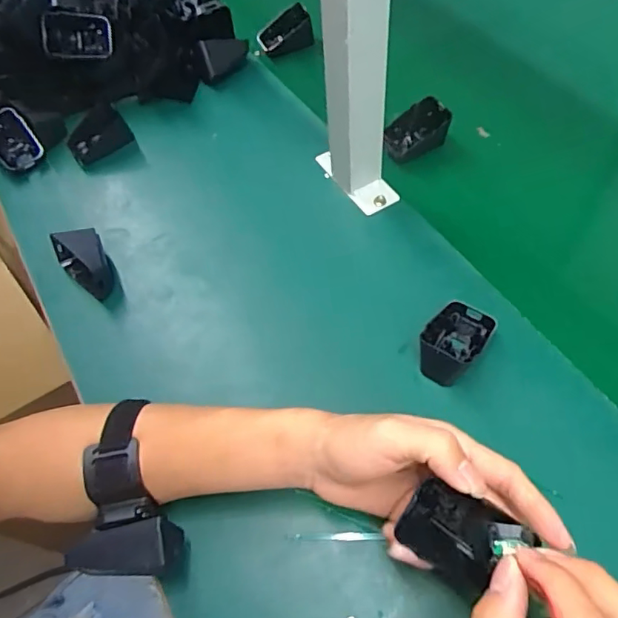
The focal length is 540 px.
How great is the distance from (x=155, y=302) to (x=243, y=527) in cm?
21.2

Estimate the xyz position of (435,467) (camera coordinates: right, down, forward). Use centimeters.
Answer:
(6.7, 8.4, 28.8)

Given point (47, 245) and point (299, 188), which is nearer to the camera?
point (47, 245)

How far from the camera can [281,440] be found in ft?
1.138

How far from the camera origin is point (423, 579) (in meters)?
0.362

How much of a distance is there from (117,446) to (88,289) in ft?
0.652

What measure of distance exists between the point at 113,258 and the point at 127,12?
29.1 cm

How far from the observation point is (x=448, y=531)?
12.39 inches

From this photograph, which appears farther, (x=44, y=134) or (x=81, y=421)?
(x=44, y=134)

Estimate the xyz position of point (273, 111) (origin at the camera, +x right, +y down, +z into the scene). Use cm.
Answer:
(-4.2, -22.9, 62.7)

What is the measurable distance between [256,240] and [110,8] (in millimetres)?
306

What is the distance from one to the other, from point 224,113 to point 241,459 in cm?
43.2

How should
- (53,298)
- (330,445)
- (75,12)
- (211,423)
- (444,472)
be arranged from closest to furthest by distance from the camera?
1. (444,472)
2. (330,445)
3. (211,423)
4. (53,298)
5. (75,12)

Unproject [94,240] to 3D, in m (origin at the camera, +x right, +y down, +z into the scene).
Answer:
(-0.195, -0.062, 0.491)

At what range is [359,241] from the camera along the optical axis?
1.745 feet

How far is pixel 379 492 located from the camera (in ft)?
1.134

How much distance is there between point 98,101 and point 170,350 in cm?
33.1

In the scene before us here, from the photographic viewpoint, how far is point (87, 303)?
0.492 meters

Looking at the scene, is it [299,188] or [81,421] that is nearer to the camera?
[81,421]

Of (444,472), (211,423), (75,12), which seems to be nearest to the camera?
(444,472)

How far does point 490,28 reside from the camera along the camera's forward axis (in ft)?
2.408

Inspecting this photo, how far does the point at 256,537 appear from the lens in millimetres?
380

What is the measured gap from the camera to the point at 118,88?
626 millimetres
